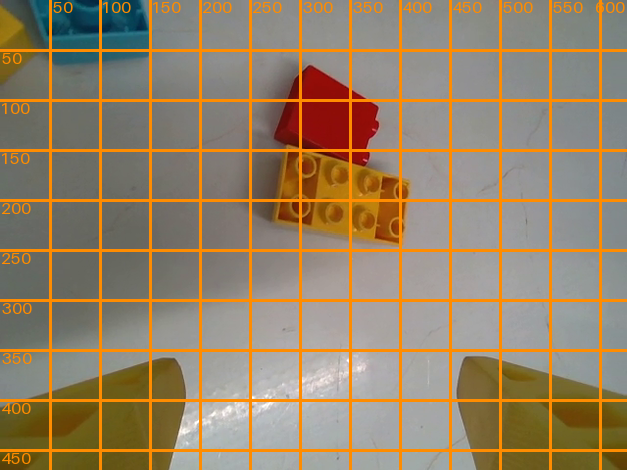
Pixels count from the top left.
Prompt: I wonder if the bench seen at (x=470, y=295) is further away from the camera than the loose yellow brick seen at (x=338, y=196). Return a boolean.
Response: true

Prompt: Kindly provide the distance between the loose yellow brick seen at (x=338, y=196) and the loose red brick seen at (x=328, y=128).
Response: approximately 30mm

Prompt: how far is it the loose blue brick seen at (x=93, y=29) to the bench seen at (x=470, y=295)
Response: approximately 216mm

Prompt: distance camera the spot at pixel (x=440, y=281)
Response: approximately 212mm

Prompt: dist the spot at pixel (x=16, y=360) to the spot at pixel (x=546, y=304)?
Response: approximately 283mm

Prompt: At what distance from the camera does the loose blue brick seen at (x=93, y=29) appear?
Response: approximately 125mm

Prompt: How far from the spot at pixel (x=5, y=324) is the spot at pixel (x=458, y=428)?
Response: approximately 221mm

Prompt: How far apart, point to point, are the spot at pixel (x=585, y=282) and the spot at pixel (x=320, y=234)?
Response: approximately 216mm

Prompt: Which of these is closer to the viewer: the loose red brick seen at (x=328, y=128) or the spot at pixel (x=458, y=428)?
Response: the loose red brick seen at (x=328, y=128)

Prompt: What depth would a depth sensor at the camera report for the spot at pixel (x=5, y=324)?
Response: approximately 127mm

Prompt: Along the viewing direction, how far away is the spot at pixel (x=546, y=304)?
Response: approximately 253mm

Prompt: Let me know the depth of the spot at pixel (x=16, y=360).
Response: approximately 128mm

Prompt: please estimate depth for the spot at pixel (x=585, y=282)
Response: approximately 273mm

